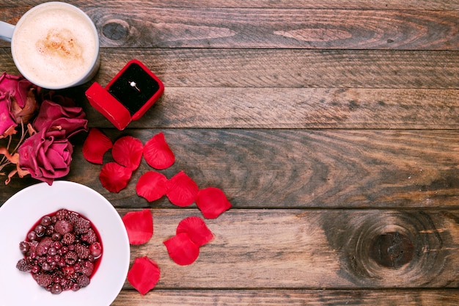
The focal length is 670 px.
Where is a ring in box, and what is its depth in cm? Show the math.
Position in the image: (126, 94)
Edges: (97, 110), (157, 78)
Size in the image = sqrt((157 - 97)^2 + (110 - 78)^2) = 68 px
Real size ≈ 7.0 cm
Distance from the camera = focal length * real size / size in the image = 670 * 7.0 / 68 = 69.0 cm
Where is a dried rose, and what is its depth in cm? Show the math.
Position in the image: (46, 155)
Edges: (19, 166), (71, 145)
Size in the image = sqrt((71 - 19)^2 + (166 - 145)^2) = 56 px
Real size ≈ 5.6 cm
Distance from the camera = focal length * real size / size in the image = 670 * 5.6 / 56 = 67.0 cm
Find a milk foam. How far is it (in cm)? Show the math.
Position in the image: (54, 46)
Edges: (12, 47), (97, 45)
Size in the image = sqrt((97 - 12)^2 + (47 - 45)^2) = 85 px
Real size ≈ 8.5 cm
Distance from the camera = focal length * real size / size in the image = 670 * 8.5 / 85 = 67.0 cm
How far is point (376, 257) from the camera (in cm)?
73.3
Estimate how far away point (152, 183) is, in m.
0.720
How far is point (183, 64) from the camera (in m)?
0.728
